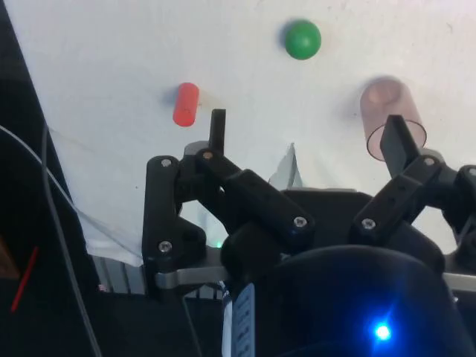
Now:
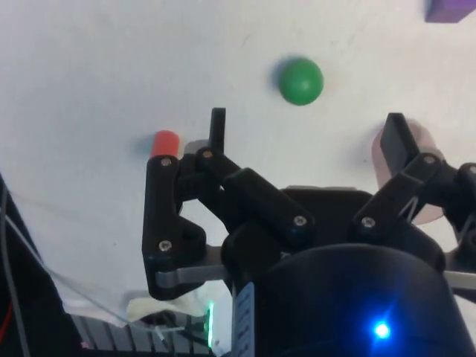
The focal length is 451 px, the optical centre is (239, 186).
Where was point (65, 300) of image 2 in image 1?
[89, 240]
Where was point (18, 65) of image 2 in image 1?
[69, 21]
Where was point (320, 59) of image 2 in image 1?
[319, 22]
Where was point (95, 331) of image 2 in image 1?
[112, 272]
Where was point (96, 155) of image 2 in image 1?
[127, 103]
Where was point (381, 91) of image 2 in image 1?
[369, 51]
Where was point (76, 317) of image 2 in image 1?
[96, 258]
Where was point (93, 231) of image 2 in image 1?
[119, 174]
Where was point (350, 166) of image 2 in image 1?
[342, 119]
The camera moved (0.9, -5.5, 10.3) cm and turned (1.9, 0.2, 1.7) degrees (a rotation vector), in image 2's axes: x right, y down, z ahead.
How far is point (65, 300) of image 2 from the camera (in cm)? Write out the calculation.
In image 1: (89, 240)
Lens distortion: small
With the camera's turn undone = (89, 240) rotated by (-1.9, -0.2, -1.7) degrees = (88, 260)
Disparity in y = 260 - 300 = -40 px
Pixels from centre = 260 - 186 = 74 px
Depth = (focal length * move down - pixels from centre * move ahead) / disparity = (451 * (-5.5) - 74 * 10.3) / (-40) = (-2480.5 - 762.2) / (-40) = -3242.7 / (-40) = 81.1 cm
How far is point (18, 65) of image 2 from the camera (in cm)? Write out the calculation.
In image 1: (69, 21)
Lens distortion: small
With the camera's turn undone = (69, 21) rotated by (-1.9, -0.2, -1.7) degrees = (65, 43)
Disparity in x = 65 - 18 = 47 px
Pixels from centre = 65 - 239 = -174 px
Depth = (focal length * move right - pixels from centre * move ahead) / disparity = (451 * 0.9 - (-174) * 10.3) / 47 = (405.9 - (-1792.2)) / 47 = 2198.1 / 47 = 46.8 cm
